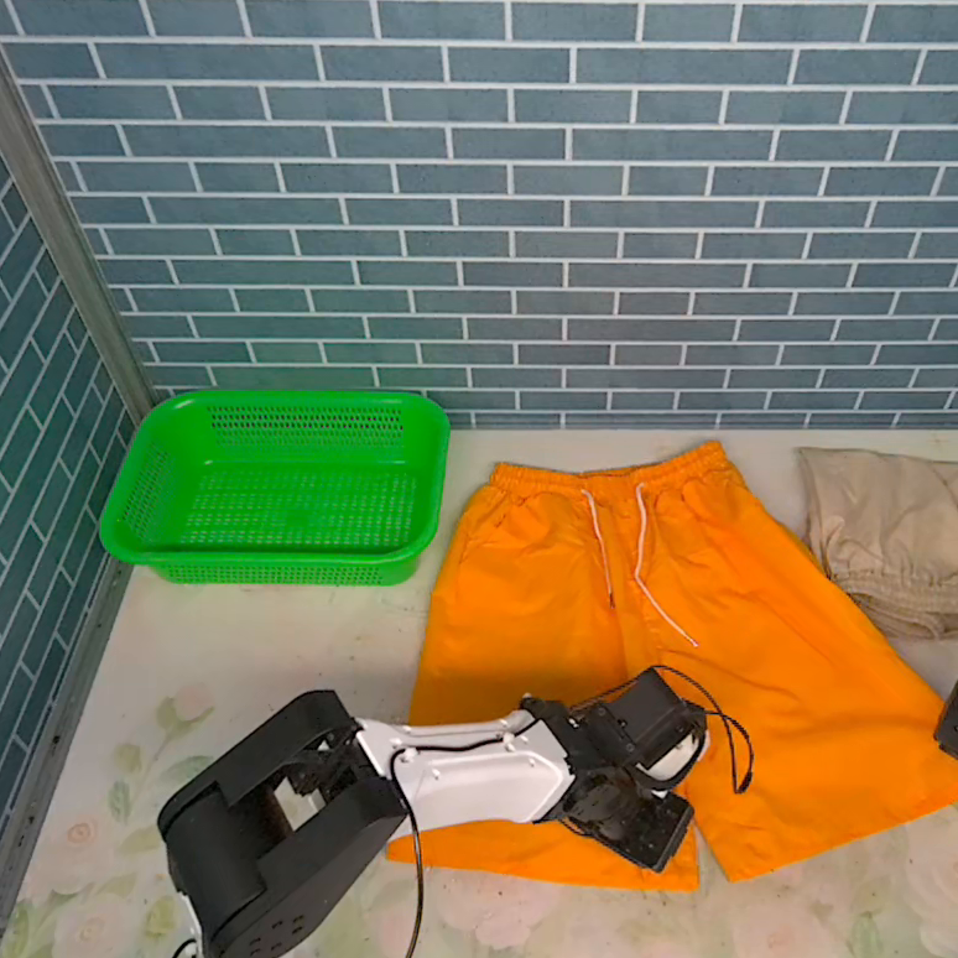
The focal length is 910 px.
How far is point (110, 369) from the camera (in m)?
1.17
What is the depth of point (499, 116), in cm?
95.0
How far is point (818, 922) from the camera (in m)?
0.84
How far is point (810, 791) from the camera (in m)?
0.91
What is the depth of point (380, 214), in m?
1.04
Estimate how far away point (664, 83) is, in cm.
92.1
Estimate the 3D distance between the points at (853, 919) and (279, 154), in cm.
96.5
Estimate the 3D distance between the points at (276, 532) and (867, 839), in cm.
75.4
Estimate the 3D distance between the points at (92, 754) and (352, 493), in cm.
42.1
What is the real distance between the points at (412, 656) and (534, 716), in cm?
39.6
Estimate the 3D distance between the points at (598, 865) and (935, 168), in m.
0.81
